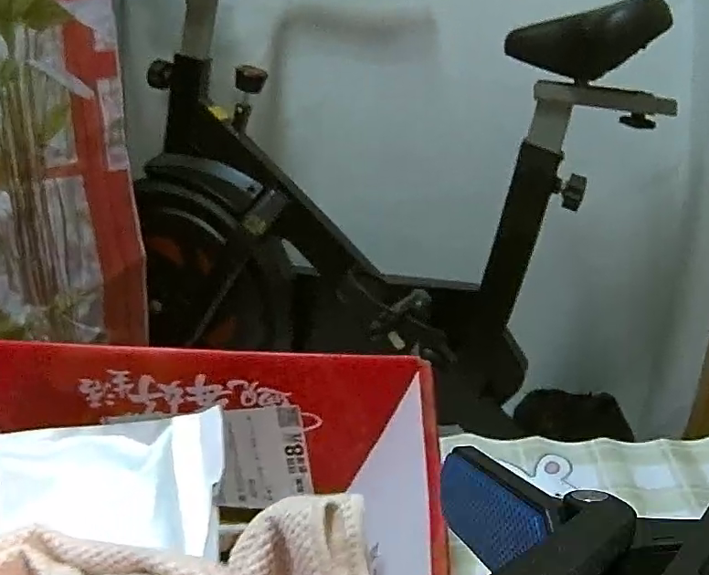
Operator: Can you tell how far pixel (359,258) is from the camera?
Robot: Pixel (359,258) lies at roughly 43.4 inches from the camera.
Operator: What's the depth to pixel (15,33)?
Robot: The z-distance from the camera to pixel (15,33) is 31.3 inches.
Operator: How far does pixel (546,85) lie from the point of view of this shot?
Robot: Pixel (546,85) lies at roughly 35.0 inches from the camera.
Operator: Give me the range from the camera to pixel (591,361).
Robot: The camera sees pixel (591,361) at a depth of 51.1 inches.
Operator: How far is it from pixel (15,33) over to pixel (636,27)?
Robot: The vector from pixel (15,33) to pixel (636,27) has a length of 31.9 inches.
Operator: Give the depth of pixel (356,153) relative to the camera.
Robot: The photo places pixel (356,153) at a depth of 52.5 inches.
